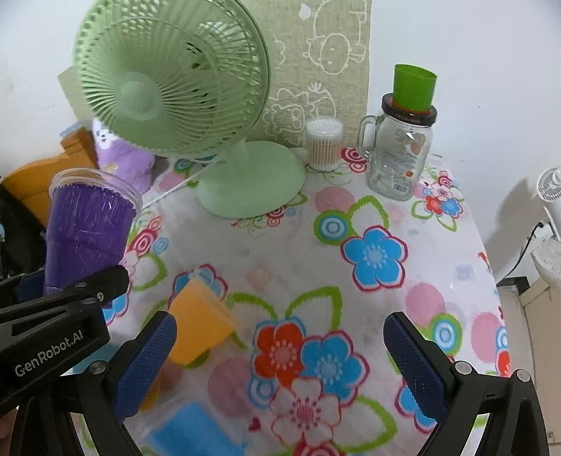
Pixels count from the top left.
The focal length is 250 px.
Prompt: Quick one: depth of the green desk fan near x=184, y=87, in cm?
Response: about 16.7 cm

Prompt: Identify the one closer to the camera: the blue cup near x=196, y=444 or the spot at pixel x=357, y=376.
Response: the blue cup near x=196, y=444

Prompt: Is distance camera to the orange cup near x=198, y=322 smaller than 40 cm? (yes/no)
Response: yes

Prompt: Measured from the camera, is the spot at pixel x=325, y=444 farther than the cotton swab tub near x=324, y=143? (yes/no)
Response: no

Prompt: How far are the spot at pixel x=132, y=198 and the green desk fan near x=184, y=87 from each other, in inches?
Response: about 3.8 in

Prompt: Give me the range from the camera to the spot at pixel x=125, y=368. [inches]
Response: about 2.5 in

